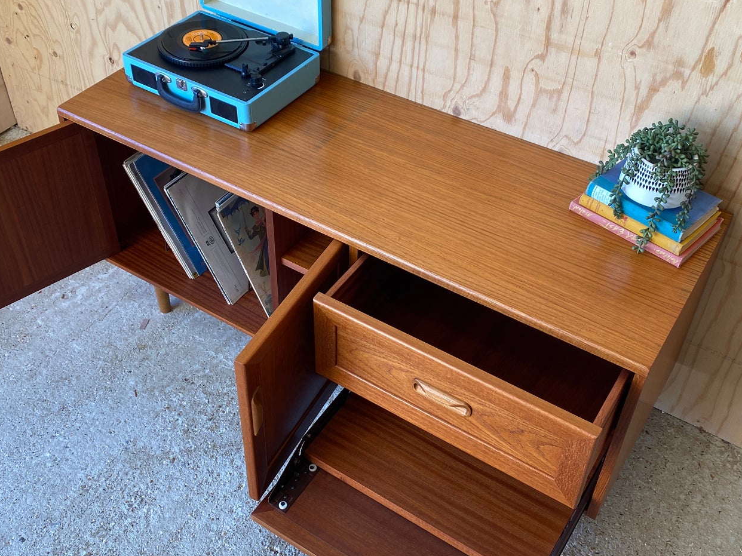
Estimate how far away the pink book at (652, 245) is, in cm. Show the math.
Opposite edges: (569, 208), (719, 228)
Physical size ~ 22.9 cm
Apparent size = sqrt((719 - 569)**2 + (228 - 208)**2) = 151 px
Focal length ~ 820 px
Distance from the camera = focal length * physical size / apparent size = 820 * 22.9 / 151 = 124.4 cm
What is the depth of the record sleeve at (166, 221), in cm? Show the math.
Opposite edges: (138, 152), (205, 271)
Physical size ~ 26.7 cm
Apparent size = sqrt((205 - 138)**2 + (271 - 152)**2) = 137 px
Distance from the camera = focal length * physical size / apparent size = 820 * 26.7 / 137 = 159.8 cm
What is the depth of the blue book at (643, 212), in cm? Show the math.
Opposite edges: (592, 180), (702, 223)
Physical size ~ 17.5 cm
Apparent size = sqrt((702 - 592)**2 + (223 - 180)**2) = 118 px
Distance from the camera = focal length * physical size / apparent size = 820 * 17.5 / 118 = 121.6 cm
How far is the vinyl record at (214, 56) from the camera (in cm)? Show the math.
Opposite edges: (158, 38), (246, 45)
Physical size ~ 16.2 cm
Apparent size = sqrt((246 - 158)**2 + (45 - 38)**2) = 88 px
Distance from the camera = focal length * physical size / apparent size = 820 * 16.2 / 88 = 151.0 cm
